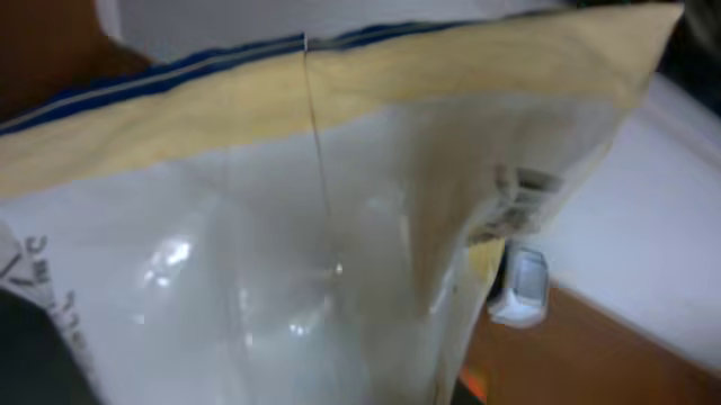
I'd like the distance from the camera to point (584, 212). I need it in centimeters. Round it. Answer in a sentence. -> Point (584, 212) is at a depth of 59 cm.
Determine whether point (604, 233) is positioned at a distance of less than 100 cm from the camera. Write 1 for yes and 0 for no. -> 1
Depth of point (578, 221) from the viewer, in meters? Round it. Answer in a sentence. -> The camera is separated from point (578, 221) by 0.61 m.
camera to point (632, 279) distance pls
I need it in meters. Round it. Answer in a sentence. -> Point (632, 279) is at a depth of 0.68 m.
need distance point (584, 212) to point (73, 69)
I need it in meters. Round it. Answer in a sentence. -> The direct distance between point (584, 212) and point (73, 69) works out to 0.82 m.
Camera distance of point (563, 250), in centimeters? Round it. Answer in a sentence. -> From the lens, point (563, 250) is about 68 cm away.
